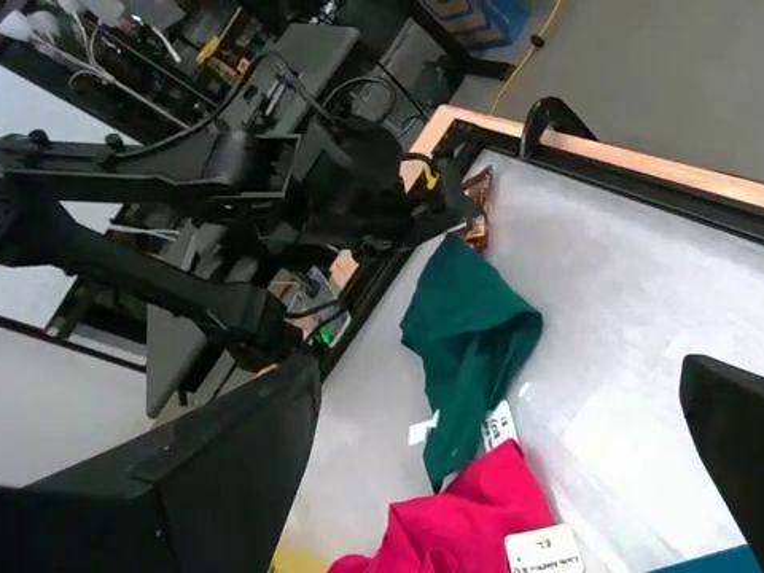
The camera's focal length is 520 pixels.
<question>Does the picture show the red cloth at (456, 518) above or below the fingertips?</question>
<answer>below</answer>
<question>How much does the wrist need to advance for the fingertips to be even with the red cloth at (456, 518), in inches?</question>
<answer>approx. 8.9 inches</answer>
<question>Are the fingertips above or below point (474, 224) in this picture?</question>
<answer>below</answer>
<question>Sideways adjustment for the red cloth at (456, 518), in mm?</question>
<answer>13 millimetres to the left</answer>
